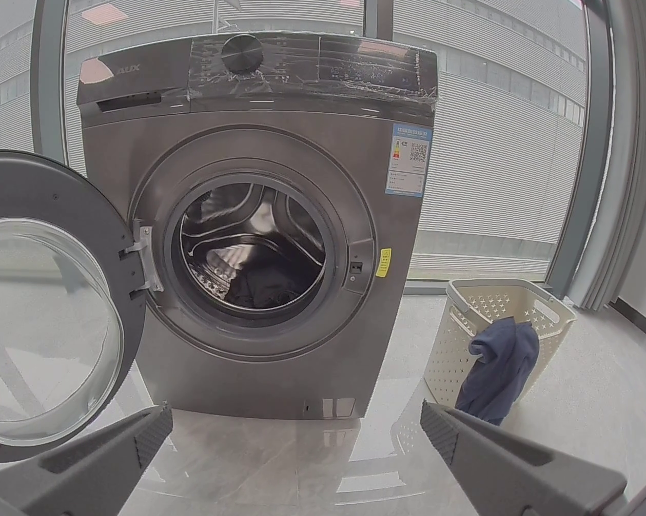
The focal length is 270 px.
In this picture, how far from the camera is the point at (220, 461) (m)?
I'd say 0.501 m.
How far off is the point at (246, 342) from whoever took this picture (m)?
About 0.521 m from the camera.
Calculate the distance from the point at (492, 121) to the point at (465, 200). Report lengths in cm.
The distance is about 43.4 cm.
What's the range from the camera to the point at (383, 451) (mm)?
It's about 584 mm away.
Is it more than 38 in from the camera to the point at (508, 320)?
no
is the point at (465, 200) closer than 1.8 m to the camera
yes
